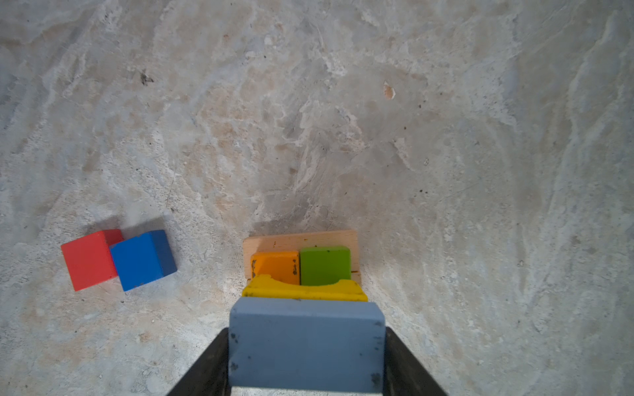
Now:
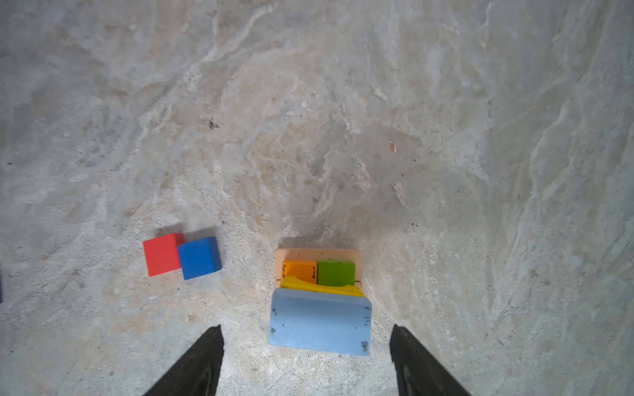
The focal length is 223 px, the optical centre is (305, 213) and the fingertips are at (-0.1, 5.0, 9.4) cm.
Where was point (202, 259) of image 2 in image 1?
[146, 262]
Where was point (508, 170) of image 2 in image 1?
[541, 110]
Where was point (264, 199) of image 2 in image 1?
[225, 175]
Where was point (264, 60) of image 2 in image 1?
out of view
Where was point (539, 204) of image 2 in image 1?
[580, 151]
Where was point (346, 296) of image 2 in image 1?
[344, 304]
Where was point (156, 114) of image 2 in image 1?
[65, 69]
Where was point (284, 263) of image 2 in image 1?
[254, 258]
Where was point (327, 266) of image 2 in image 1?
[312, 256]
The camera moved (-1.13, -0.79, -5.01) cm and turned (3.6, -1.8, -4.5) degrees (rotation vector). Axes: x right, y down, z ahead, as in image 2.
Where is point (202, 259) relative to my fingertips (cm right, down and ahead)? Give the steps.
Same point in image 1: (146, 262)
Lens distortion: small
With the camera's turn undone = (146, 262) rotated by (-3.6, 1.8, 4.5) degrees = (150, 263)
Disparity in x = 150 − 202 = -52 px
Pixels from centre = 150 − 305 = -155 px
Depth = (focal length × move right − pixels from centre × move ahead) / disparity = (223 × (-1.13) − (-155) × (-5.01)) / (-52) = (-251.99 − 776.55) / (-52) = -1028.54 / (-52) = 19.8 cm
Right of the camera ≈ -9.1 cm
Down from the camera ≈ 3.8 cm
Offset = (right, down, depth) − fingertips = (-9.1, 3.8, 19.8) − (-0.1, 5.0, 9.4) = (-9.0, -1.2, 10.4) cm
Between the fingers? no
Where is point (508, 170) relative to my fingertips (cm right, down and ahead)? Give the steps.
Same point in image 1: (541, 110)
Lens distortion: small
With the camera's turn undone = (541, 110) rotated by (-3.6, 1.8, 4.5) degrees = (557, 142)
Disparity in x = 557 − 508 = 49 px
Pixels from centre = 557 − 305 = 252 px
Depth = (focal length × move right − pixels from centre × move ahead) / disparity = (223 × (-1.13) − 252 × (-5.01)) / 49 = (-251.99 − (-1262.52)) / 49 = 1010.53 / 49 = 20.6 cm
Right of the camera ≈ 18.9 cm
Down from the camera ≈ -3.7 cm
Offset = (right, down, depth) − fingertips = (18.9, -3.7, 20.6) − (-0.1, 5.0, 9.4) = (19.0, -8.7, 11.2) cm
Between the fingers? no
